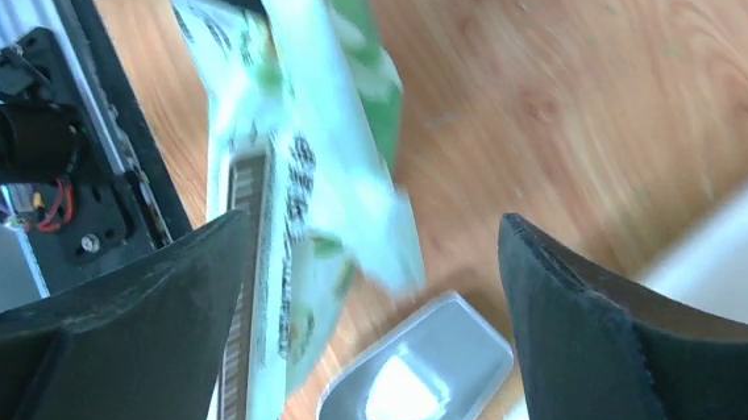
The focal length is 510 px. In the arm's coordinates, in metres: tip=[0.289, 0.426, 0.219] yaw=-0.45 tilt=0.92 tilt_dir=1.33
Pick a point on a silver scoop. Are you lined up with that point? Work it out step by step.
Silver scoop: pixel (402, 406)
Going straight down, the gripper lands at: (371, 225)
Offset right in the image ≈ -0.044 m (measured parallel to the ground, though from here the point appears right of the landing spot)
Offset up in the image ≈ -0.147 m
Image right, in the arm's axes = (cos(yaw), sin(yaw)) = (cos(-0.45), sin(-0.45)) = (0.900, -0.435)
Image up, in the arm's axes = (-sin(yaw), cos(yaw)) = (0.435, 0.900)
Move = offset right · image right + offset up · image up = -0.044 · (0.900, -0.435) + (-0.147) · (0.435, 0.900) = (-0.104, -0.113) m
New position = tip + move = (0.289, 0.426) + (-0.104, -0.113) = (0.185, 0.313) m
Distance to move = √((-0.104)² + (-0.113)²) = 0.154 m
Lined up (within 0.02 m)? 0.154 ≥ 0.02, so no
